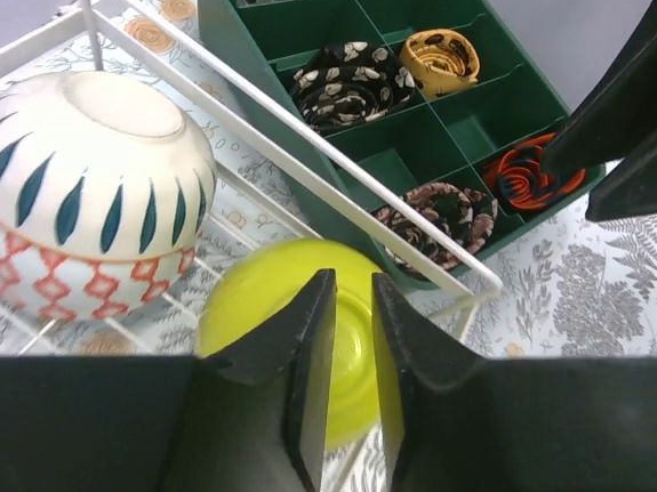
Q1. The dark green compartment tray located at <442, 139> should sit in the middle of the final image. Trimming is not allowed, only adding canvas: which side, right or left?
1. right
2. left
A1. 1

Q2. Suppose a robot must pull the dark green compartment tray located at <442, 139>, not push it, so it ends up further off-centre in the image. Which side of the dark green compartment tray located at <442, 139> should the gripper hold, right or left?
1. left
2. right
A2. 2

